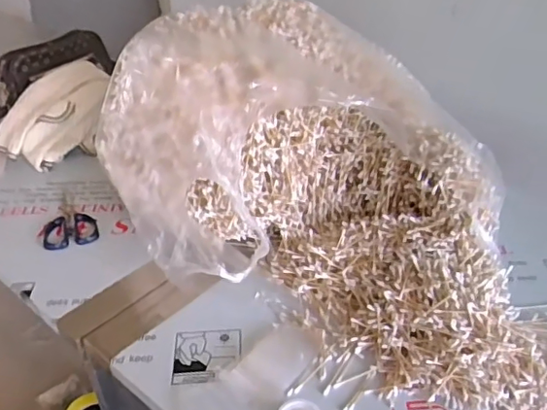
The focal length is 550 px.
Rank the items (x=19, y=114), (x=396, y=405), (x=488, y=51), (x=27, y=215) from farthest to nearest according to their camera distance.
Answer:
(x=488, y=51) → (x=19, y=114) → (x=27, y=215) → (x=396, y=405)

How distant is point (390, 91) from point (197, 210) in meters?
0.413

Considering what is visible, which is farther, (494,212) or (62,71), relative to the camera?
(62,71)

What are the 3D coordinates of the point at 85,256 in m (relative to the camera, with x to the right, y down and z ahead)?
(-0.312, 0.088, 0.925)

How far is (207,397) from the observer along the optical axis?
68.5cm

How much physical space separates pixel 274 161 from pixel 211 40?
0.678ft

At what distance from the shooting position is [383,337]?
730 mm

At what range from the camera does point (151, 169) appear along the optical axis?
879 mm

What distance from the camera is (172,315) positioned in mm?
825

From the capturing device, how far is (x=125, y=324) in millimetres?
822

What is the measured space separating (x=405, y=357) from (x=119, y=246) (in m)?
0.502

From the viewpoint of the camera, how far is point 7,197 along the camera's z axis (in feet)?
3.507

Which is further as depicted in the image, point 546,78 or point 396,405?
point 546,78

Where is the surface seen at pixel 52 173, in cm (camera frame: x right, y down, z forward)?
(-43.6, -6.1, 111.7)

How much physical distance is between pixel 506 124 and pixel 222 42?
857 millimetres

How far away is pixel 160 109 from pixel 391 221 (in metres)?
0.388

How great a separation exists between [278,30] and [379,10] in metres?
0.877

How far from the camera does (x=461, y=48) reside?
59.34 inches

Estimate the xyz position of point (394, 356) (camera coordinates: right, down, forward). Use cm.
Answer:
(16.2, 20.1, 71.4)

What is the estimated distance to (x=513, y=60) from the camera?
1.387m

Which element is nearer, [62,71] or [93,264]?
[93,264]

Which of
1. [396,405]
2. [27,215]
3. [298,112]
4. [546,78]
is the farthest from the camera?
[546,78]

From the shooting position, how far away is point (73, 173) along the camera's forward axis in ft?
3.676
